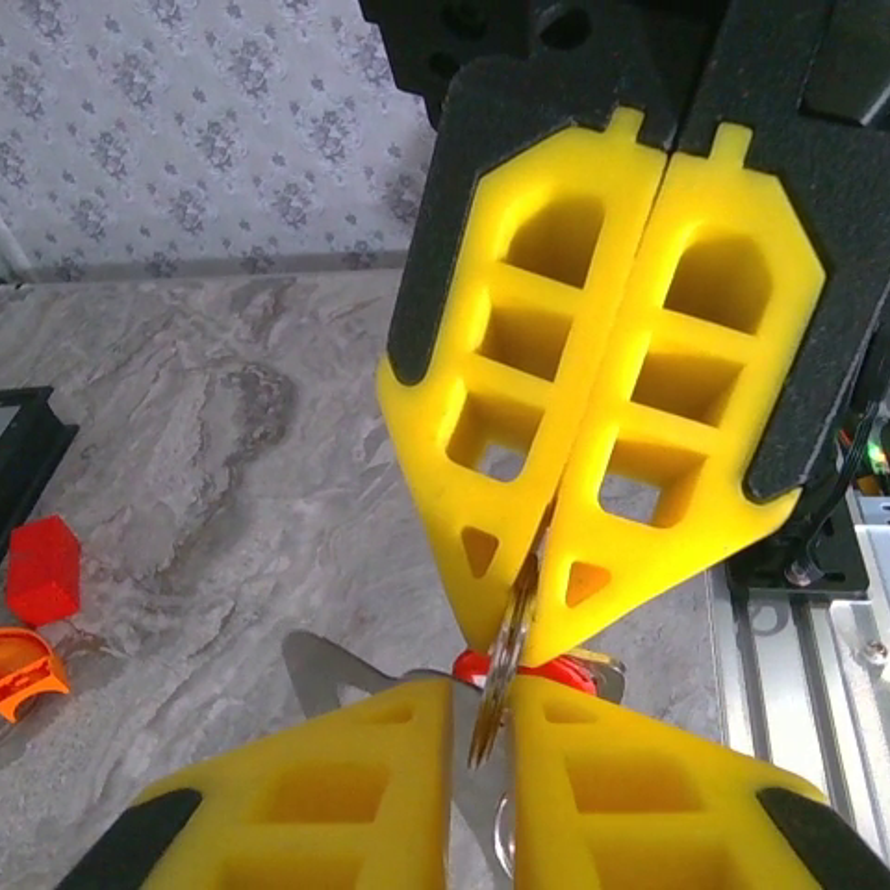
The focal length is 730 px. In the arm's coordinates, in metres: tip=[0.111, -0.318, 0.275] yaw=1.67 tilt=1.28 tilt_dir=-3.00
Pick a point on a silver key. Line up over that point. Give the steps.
Silver key: pixel (501, 672)
Where the gripper would land: below the image
Error right in the image ≈ 0.004 m
Error up in the image ≈ 0.001 m
Image right, in the arm's axes = (cos(yaw), sin(yaw)) = (cos(1.67), sin(1.67)) = (-0.099, 0.995)
Image up, in the arm's axes = (-sin(yaw), cos(yaw)) = (-0.995, -0.099)
Move = error right × image right + error up × image up = 0.004 × (-0.099, 0.995) + 0.001 × (-0.995, -0.099) = (-0.001, 0.004) m
New position = tip + move = (0.111, -0.318) + (-0.001, 0.004) = (0.110, -0.314) m
Length of the move = √((-0.001)² + 0.004²) = 0.004 m
Lined up before the move (within 0.02 m)? 0.004 < 0.02, so yes
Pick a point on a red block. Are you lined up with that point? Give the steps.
Red block: pixel (45, 566)
Where the gripper would land: below the image
Error right in the image ≈ -0.287 m
Error up in the image ≈ 0.222 m
Image right, in the arm's axes = (cos(yaw), sin(yaw)) = (cos(1.67), sin(1.67)) = (-0.099, 0.995)
Image up, in the arm's axes = (-sin(yaw), cos(yaw)) = (-0.995, -0.099)
Move = error right × image right + error up × image up = -0.287 × (-0.099, 0.995) + 0.222 × (-0.995, -0.099) = (-0.192, -0.308) m
New position = tip + move = (0.111, -0.318) + (-0.192, -0.308) = (-0.081, -0.626) m
Length of the move = √((-0.192)² + (-0.308)²) = 0.363 m
Lined up (within 0.02 m)? 0.363 ≥ 0.02, so no
